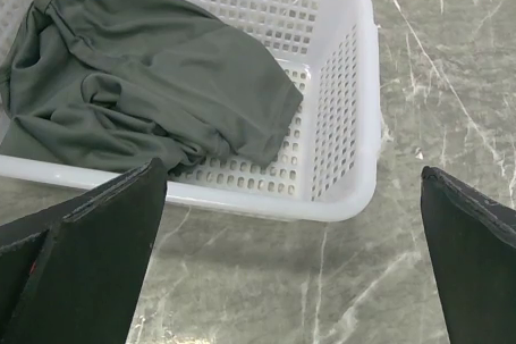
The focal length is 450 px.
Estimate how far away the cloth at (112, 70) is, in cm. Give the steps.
Physical span ≈ 27.3 cm
Edges: (8, 54), (301, 99)
Apparent span = sqrt((301 - 8)^2 + (99 - 54)^2) = 296 px
Distance = focal length * physical span / apparent span = 450 * 27.3 / 296 = 41.5 cm
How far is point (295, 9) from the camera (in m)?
0.465
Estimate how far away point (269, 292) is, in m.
0.365
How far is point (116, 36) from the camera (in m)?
0.430
